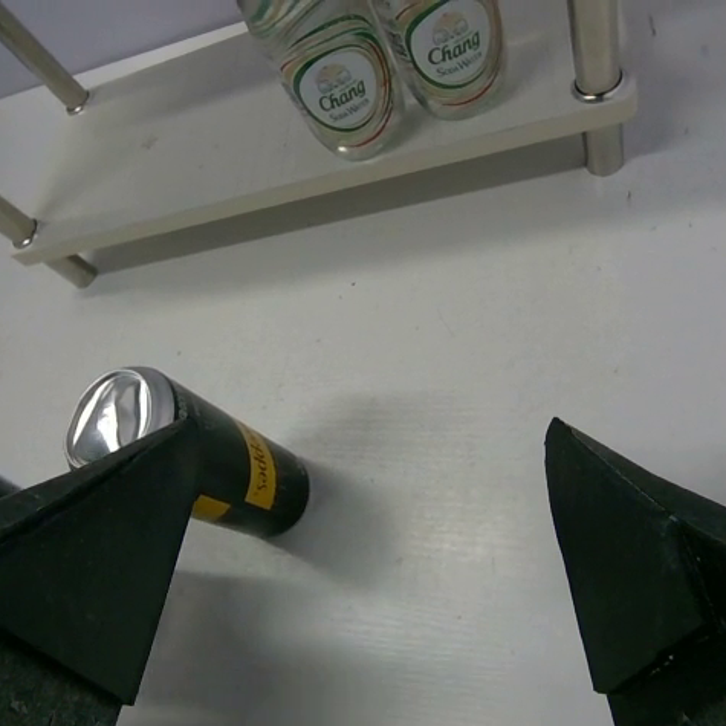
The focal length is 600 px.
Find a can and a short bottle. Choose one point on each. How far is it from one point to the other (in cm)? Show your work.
Can: pixel (251, 480), depth ~ 31.0 cm
Short bottle: pixel (448, 42), depth ~ 32.4 cm
Offset in the image plane ~ 25.7 cm
Depth offset = 32.4 - 31.0 = 1.4 cm
Distance = sqrt(offset in the image plane**2 + depth offset**2) = sqrt(25.7**2 + 1.4**2) = 25.7 cm
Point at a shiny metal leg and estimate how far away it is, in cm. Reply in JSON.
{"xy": [71, 92], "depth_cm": 55.6}
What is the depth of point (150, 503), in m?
0.12
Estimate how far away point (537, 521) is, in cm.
31.7
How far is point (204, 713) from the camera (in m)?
0.34
